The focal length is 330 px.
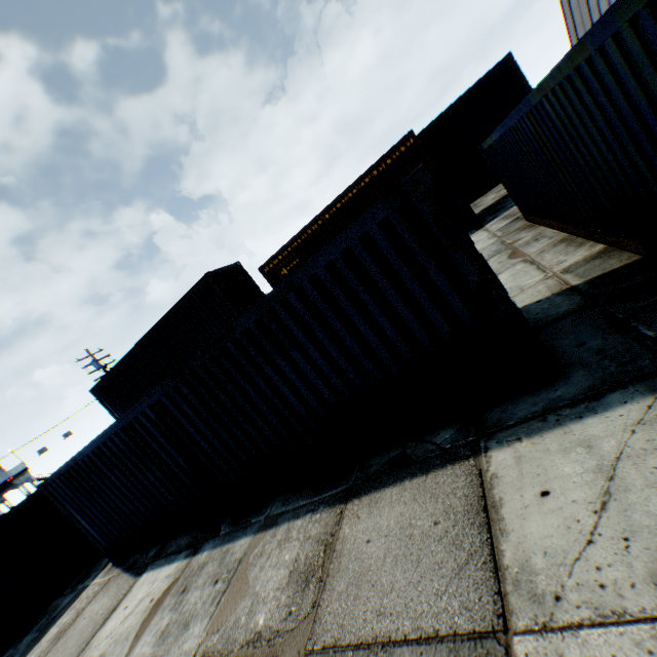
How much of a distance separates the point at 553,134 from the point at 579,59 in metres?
2.10

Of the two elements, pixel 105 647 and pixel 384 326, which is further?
pixel 105 647

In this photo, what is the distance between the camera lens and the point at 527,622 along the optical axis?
2234 mm

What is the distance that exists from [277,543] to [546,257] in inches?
312

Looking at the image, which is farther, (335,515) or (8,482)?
(8,482)

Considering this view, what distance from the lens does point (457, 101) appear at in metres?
17.9

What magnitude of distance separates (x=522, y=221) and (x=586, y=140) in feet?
27.0

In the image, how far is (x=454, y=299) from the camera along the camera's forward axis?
4.08 meters

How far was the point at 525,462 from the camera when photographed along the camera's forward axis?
330cm

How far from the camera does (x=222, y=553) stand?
5734 mm

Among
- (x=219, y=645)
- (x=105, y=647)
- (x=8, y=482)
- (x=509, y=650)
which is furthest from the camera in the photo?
(x=8, y=482)

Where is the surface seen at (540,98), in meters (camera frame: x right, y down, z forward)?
(3.18, -3.46, 4.93)

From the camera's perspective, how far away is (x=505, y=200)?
1836 centimetres

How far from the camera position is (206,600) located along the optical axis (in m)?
4.88

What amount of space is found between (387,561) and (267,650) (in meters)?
1.57

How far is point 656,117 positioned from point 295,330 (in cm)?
451

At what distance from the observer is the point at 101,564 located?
10.0m

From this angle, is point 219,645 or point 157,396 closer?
point 219,645

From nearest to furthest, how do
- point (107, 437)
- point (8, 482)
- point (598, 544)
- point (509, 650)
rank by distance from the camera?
point (509, 650) < point (598, 544) < point (107, 437) < point (8, 482)

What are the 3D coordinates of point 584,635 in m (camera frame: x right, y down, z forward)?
(1.56, 1.87, 2.00)

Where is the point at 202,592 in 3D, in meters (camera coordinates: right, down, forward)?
(-1.95, 4.11, 5.11)

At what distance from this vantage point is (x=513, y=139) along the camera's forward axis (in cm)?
729

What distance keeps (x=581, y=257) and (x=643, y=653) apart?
20.9ft
